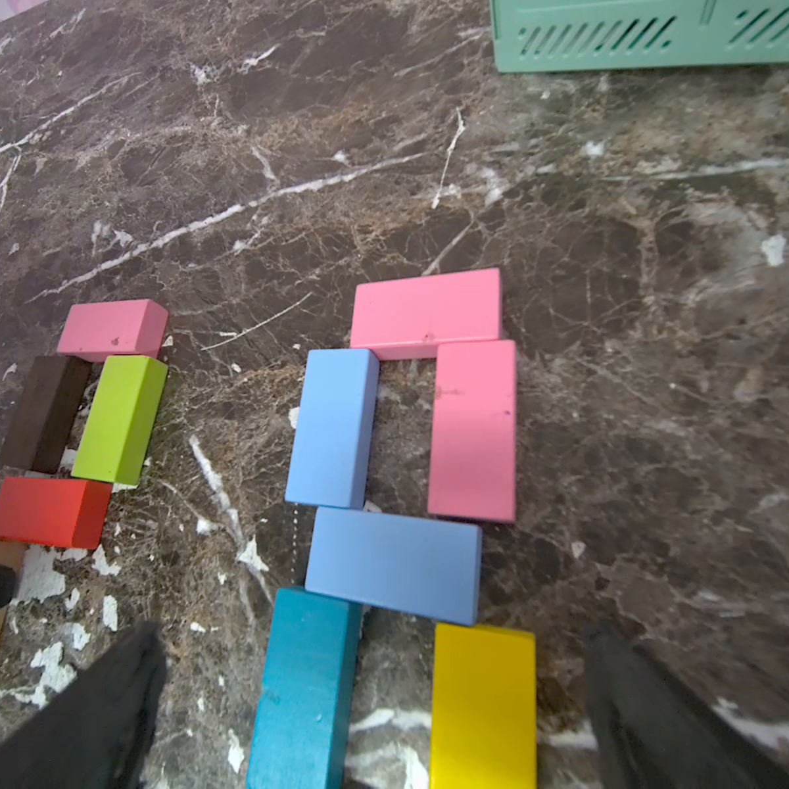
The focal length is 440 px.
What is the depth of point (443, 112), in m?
0.225
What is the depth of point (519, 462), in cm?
16.3
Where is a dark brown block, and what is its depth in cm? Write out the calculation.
Position in the image: (57, 376)
Edge pixels: (17, 403), (73, 422)
Apparent size = sqrt((73 - 17)**2 + (422 - 403)**2) = 59 px
Real size ~ 3.3 cm
Distance from the camera = focal length * real size / apparent size = 440 * 3.3 / 59 = 24.6 cm
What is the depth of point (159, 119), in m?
0.314
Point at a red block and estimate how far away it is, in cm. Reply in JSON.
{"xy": [44, 511], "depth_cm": 21.7}
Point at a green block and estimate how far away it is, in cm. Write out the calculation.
Position in the image: (132, 379)
Edge pixels: (90, 411), (151, 427)
Apparent size = sqrt((151 - 90)**2 + (427 - 411)**2) = 63 px
Real size ~ 3.4 cm
Distance from the camera = focal length * real size / apparent size = 440 * 3.4 / 63 = 23.7 cm
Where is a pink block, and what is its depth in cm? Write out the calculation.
Position in the image: (417, 313)
Edge pixels: (352, 325), (500, 308)
Apparent size = sqrt((500 - 352)**2 + (325 - 308)**2) = 149 px
Real size ~ 6.0 cm
Distance from the camera = focal length * real size / apparent size = 440 * 6.0 / 149 = 17.7 cm
